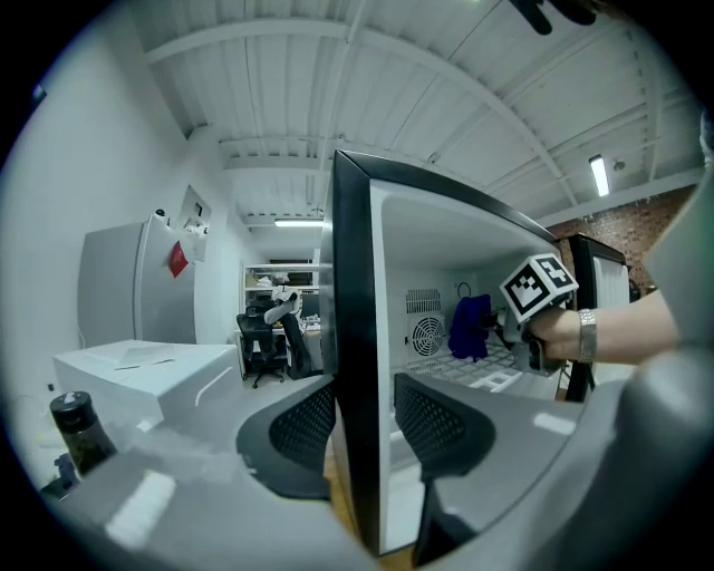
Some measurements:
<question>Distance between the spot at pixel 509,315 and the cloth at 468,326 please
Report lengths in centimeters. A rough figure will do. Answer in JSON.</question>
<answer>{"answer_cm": 9}</answer>
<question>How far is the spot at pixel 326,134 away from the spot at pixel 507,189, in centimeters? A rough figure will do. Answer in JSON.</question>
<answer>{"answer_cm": 301}</answer>
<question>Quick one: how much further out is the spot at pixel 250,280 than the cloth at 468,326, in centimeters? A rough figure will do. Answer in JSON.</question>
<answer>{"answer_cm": 267}</answer>
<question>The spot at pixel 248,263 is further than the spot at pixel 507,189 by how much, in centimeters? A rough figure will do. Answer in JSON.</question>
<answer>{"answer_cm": 95}</answer>
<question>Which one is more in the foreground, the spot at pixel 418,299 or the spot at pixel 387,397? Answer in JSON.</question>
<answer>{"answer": "spot at pixel 387,397"}</answer>
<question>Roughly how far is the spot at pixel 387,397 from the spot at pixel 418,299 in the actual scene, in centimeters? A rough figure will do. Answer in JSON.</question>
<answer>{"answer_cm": 27}</answer>
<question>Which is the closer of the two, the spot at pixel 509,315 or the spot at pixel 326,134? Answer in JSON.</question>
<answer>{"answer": "spot at pixel 509,315"}</answer>
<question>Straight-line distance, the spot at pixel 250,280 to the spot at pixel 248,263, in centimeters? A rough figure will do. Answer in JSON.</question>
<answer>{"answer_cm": 42}</answer>
